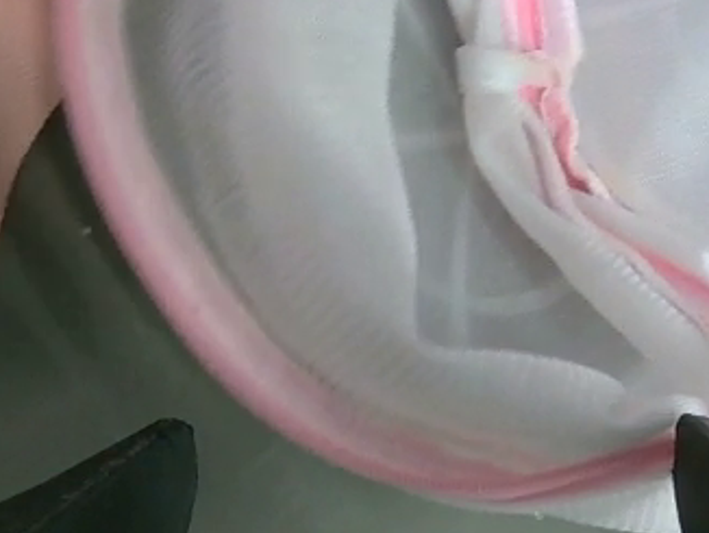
Relative to the camera, the surface at (288, 386) sits at a depth of 0.14 metres.
The distance between the lens and the surface at (312, 344) is 0.14 metres.
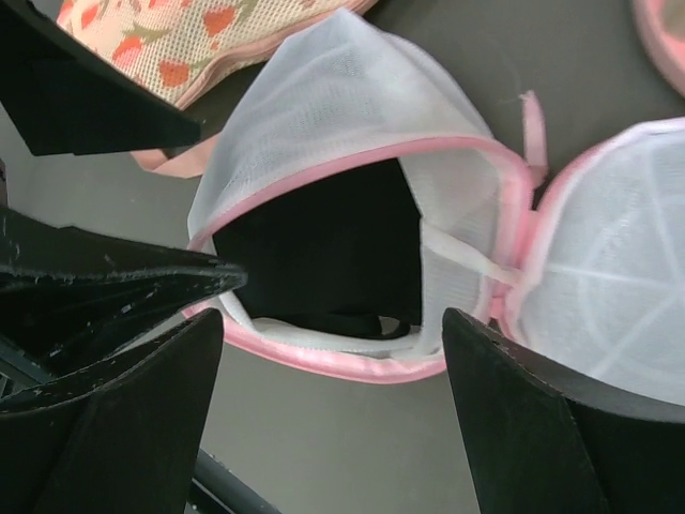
Relative to the camera, the surface at (404, 110) sits at a depth of 0.19 metres.
The distance between the lens and the surface at (160, 354) is 0.10 metres.
